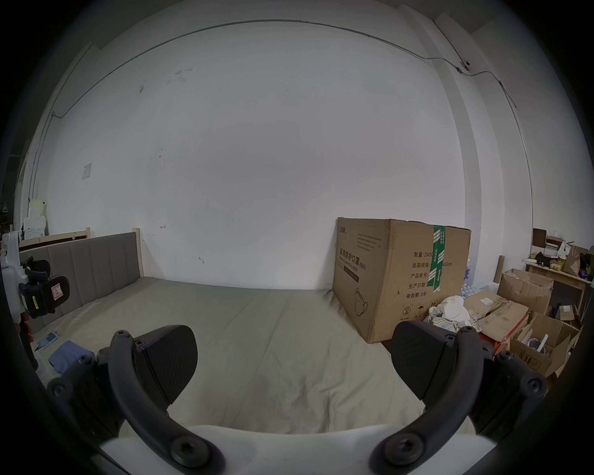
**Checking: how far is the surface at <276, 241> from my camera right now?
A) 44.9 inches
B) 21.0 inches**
A

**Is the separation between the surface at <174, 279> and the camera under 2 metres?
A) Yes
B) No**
A

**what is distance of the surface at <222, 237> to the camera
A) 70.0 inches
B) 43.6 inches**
B

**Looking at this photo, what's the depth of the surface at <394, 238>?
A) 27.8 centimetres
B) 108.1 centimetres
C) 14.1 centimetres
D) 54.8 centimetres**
D

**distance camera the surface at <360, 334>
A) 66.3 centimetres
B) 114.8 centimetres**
A

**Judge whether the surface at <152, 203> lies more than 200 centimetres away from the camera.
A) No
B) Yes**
A

